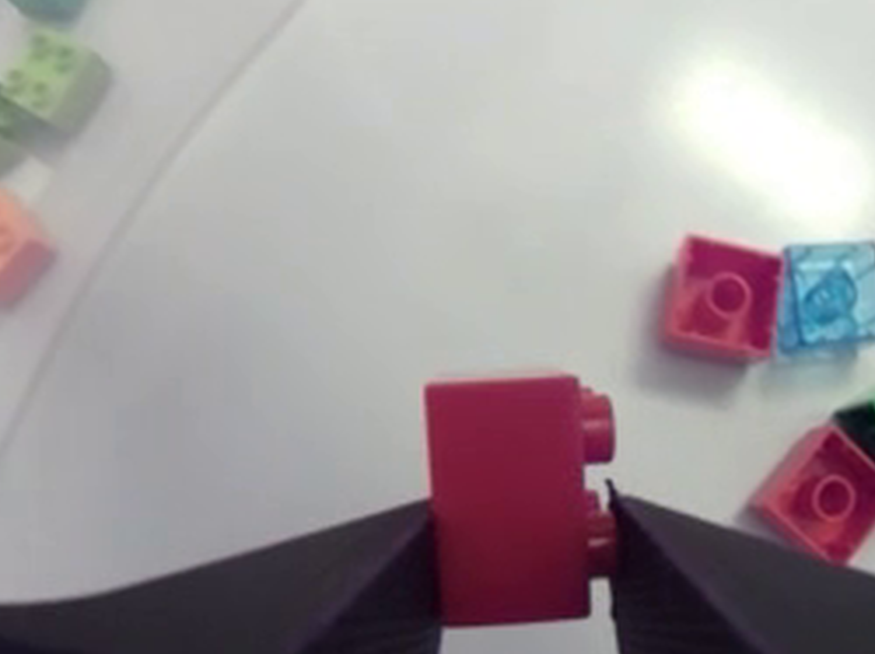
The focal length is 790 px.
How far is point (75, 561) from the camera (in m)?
0.228
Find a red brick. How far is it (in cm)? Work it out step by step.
Pixel: (516, 501)
Edge pixels: (518, 380), (528, 621)
Size in pixels = sqrt((528 - 518)^2 + (621 - 380)^2) = 241 px
True size ≈ 3.2 cm
Depth = focal length * true size / size in pixels = 790 * 3.2 / 241 = 10.5 cm
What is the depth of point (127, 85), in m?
0.268
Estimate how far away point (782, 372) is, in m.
0.244
